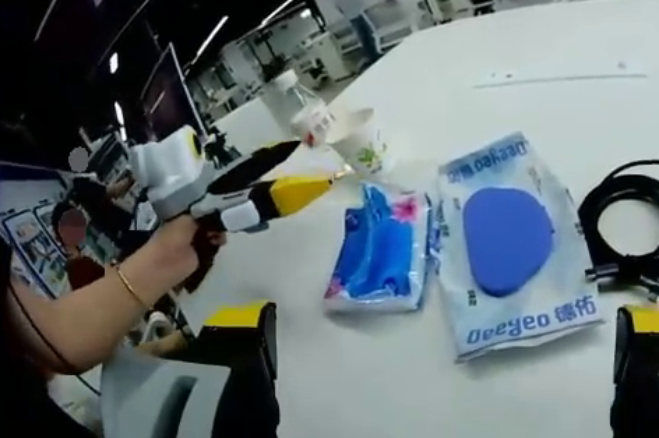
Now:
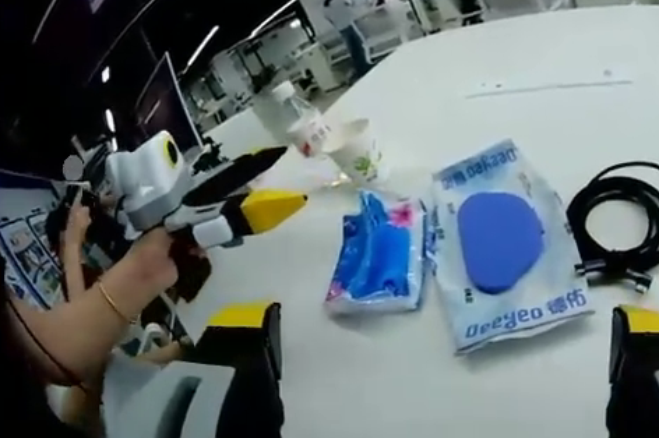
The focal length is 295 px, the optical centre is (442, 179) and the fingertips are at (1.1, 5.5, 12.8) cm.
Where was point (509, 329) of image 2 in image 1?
[514, 337]
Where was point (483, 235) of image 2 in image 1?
[490, 232]
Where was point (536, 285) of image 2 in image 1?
[544, 288]
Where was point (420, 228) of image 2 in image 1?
[425, 223]
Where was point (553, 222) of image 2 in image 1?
[564, 221]
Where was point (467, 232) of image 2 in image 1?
[472, 229]
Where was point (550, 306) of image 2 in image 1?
[558, 313]
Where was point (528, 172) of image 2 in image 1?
[538, 167]
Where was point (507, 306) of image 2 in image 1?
[512, 310]
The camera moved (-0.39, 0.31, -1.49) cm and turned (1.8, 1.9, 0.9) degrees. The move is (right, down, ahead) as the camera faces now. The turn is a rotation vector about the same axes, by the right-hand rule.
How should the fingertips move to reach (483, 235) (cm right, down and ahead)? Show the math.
In image 1: (490, 232)
Lens distortion: small
With the camera's turn undone = (490, 232) rotated by (-1.8, -1.9, -0.9) degrees = (481, 241)
Disparity in y = 241 - 235 = 6 px, too small to triangulate
Estimated depth ~ 26.4 cm
Right of the camera ~ 3.8 cm
Down from the camera ~ 5.1 cm
Offset = (right, down, depth) - fingertips = (3.8, 5.1, 26.4) - (1.1, 5.5, 12.8) = (2.7, -0.4, 13.6) cm
If I closed now, would that point be between the fingertips? no
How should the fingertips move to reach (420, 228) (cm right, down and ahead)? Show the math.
In image 1: (425, 223)
Lens distortion: small
With the camera's turn undone = (425, 223) rotated by (-1.8, -1.9, -0.9) degrees = (416, 233)
Disparity in y = 233 - 228 = 5 px, too small to triangulate
Estimated depth ~ 30.5 cm
Right of the camera = (x - centre x) * depth / focal length = (420 - 442) * 30.5 / 295 = -2.3 cm
Down from the camera = (y - centre y) * depth / focal length = (228 - 179) * 30.5 / 295 = 5.1 cm
Offset = (right, down, depth) - fingertips = (-2.3, 5.1, 30.5) - (1.1, 5.5, 12.8) = (-3.4, -0.4, 17.7) cm
If I closed now, would that point be between the fingertips? no
